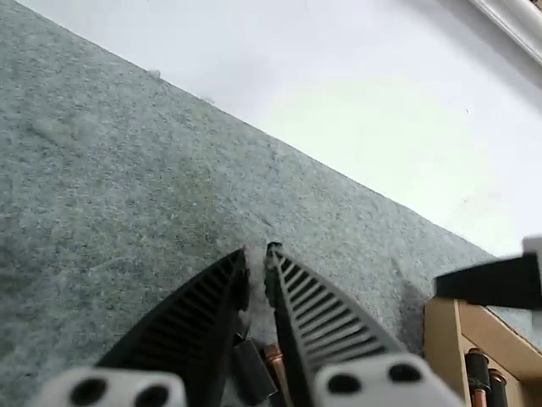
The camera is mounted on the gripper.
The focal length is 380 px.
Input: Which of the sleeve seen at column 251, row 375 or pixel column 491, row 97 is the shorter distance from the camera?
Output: the sleeve seen at column 251, row 375
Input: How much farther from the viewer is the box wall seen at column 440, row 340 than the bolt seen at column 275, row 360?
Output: 10.5cm
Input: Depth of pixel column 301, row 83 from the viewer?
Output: 45.4cm
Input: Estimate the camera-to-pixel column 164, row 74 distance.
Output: 43.7cm
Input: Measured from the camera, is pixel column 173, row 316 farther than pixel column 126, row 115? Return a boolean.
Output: false
